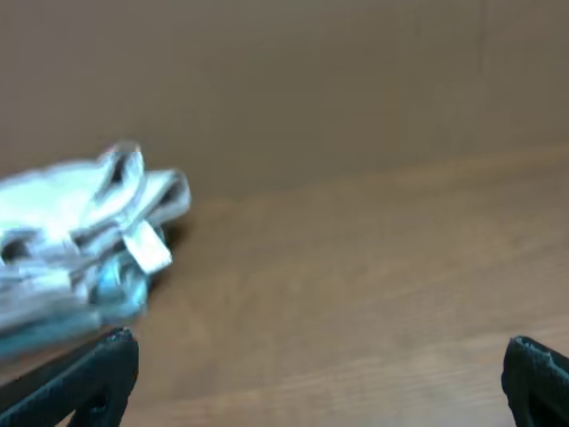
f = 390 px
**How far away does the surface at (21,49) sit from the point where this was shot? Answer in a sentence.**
Relative to the camera, the surface at (21,49) sits at a depth of 50.7 cm.

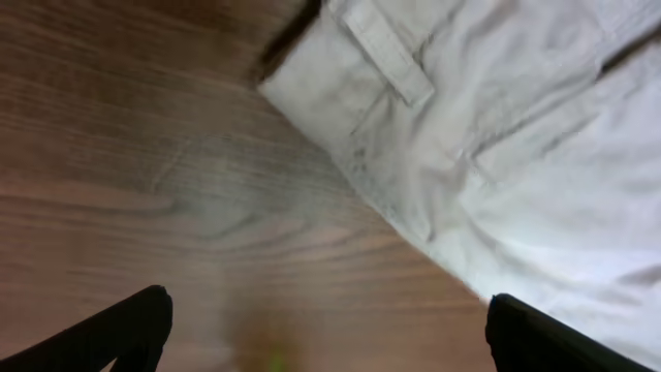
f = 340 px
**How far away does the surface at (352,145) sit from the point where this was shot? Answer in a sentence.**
Relative to the camera, the surface at (352,145) sits at a depth of 16.3 cm.

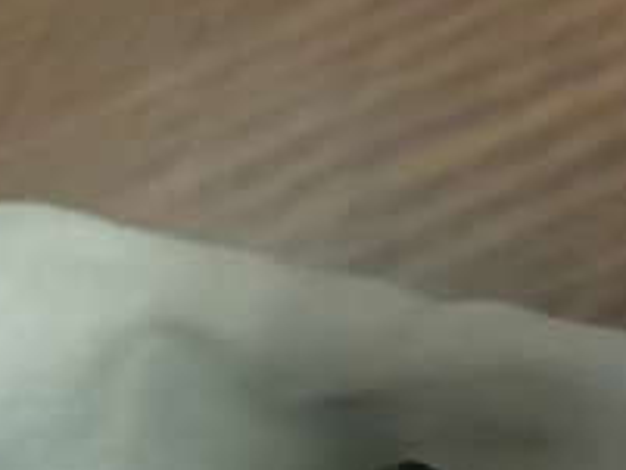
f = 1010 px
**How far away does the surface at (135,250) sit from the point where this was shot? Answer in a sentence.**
Relative to the camera, the surface at (135,250) sits at a depth of 10.9 cm.

